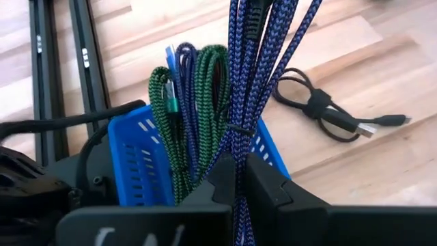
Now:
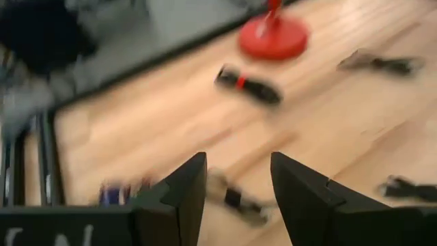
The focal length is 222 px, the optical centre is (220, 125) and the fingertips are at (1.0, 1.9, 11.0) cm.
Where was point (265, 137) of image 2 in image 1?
[373, 35]
